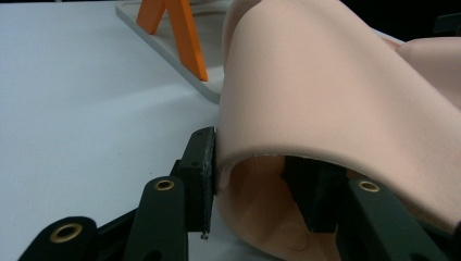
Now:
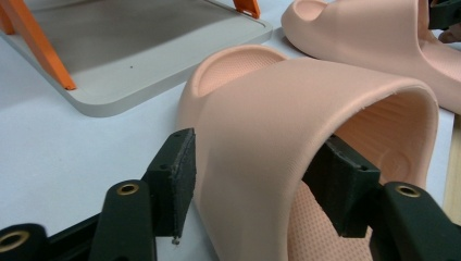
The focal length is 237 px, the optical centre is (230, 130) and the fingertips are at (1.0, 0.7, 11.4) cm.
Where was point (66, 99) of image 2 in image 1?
[196, 88]
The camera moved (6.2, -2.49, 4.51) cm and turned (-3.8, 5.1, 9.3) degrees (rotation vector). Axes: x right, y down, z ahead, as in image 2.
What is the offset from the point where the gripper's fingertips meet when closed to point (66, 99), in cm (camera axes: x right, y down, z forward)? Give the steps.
Match in image 1: (196, 88)
Lens distortion: small
Without the rotation = (196, 88) rotated by (3.8, -5.1, -9.3) degrees = (166, 79)
Disparity in x = 166 - 66 = 100 px
Pixels from centre = 166 - 230 = -64 px
Depth = (focal length * move right - pixels from centre * move ahead) / disparity = (237 * 6.2 - (-64) * 4.51) / 100 = (1469.4 - (-288.64)) / 100 = 1758.04 / 100 = 17.6 cm
Right of the camera = (x - centre x) * depth / focal length = (66 - 230) * 17.6 / 237 = -12.2 cm
Down from the camera = (y - centre y) * depth / focal length = (99 - 130) * 17.6 / 237 = -2.3 cm
Offset = (right, down, depth) - fingertips = (-12.2, -2.3, 17.6) - (1.0, 0.7, 11.4) = (-13.2, -3.0, 6.2) cm
Between the fingers? no
